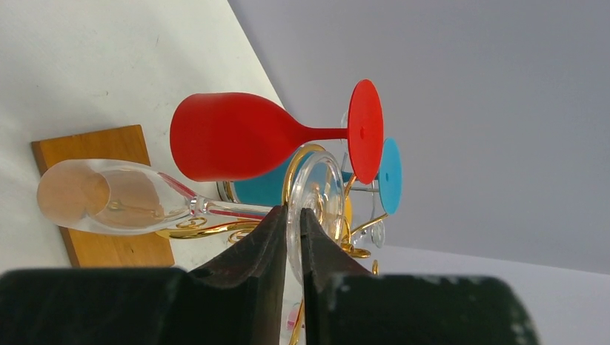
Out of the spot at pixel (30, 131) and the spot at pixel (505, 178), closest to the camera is the spot at pixel (30, 131).
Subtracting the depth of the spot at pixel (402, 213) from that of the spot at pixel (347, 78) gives -0.335 metres.
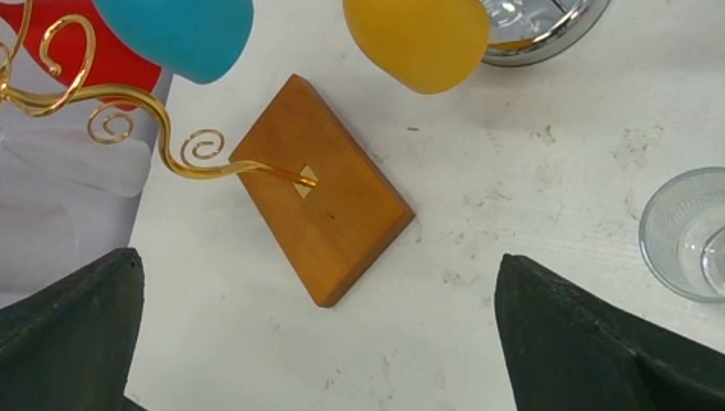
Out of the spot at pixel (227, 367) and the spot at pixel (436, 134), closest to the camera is the spot at pixel (436, 134).
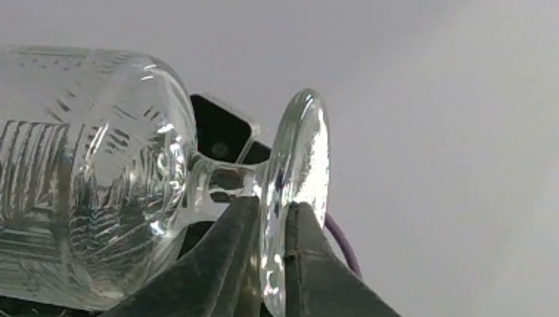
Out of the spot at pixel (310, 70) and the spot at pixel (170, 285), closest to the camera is the spot at pixel (170, 285).
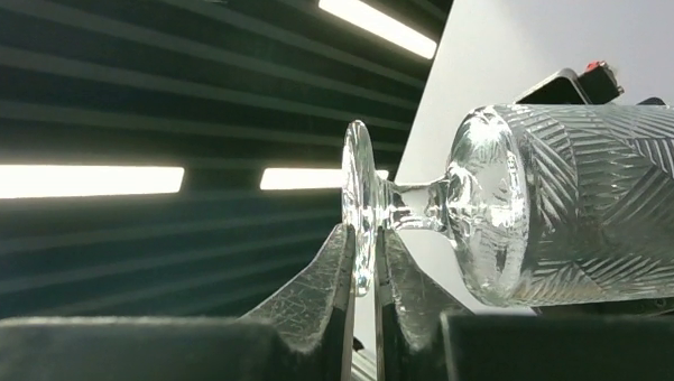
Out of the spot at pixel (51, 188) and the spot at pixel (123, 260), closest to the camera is the spot at pixel (51, 188).
